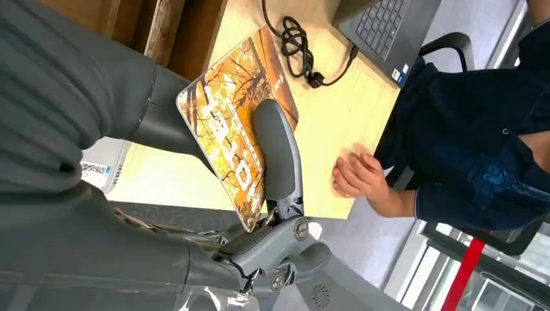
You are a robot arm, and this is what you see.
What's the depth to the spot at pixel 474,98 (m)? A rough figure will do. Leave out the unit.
0.65
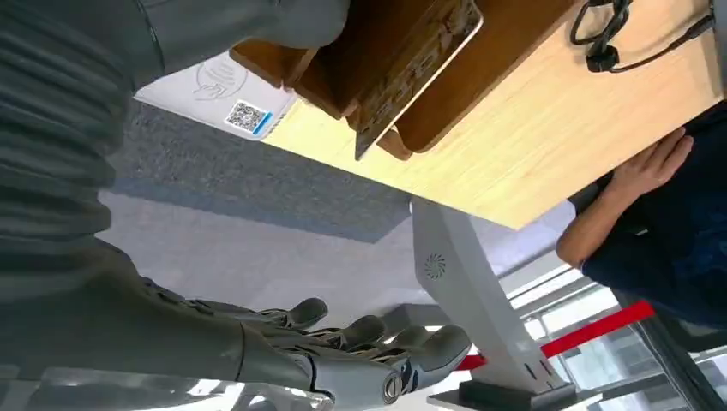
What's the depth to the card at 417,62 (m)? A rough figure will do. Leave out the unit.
0.12
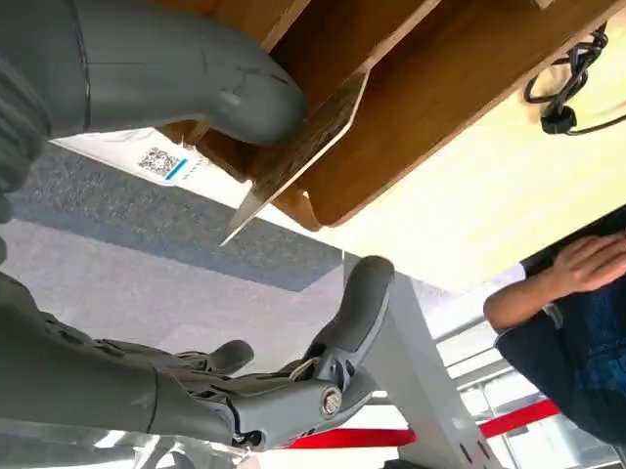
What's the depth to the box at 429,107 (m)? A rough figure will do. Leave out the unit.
0.15
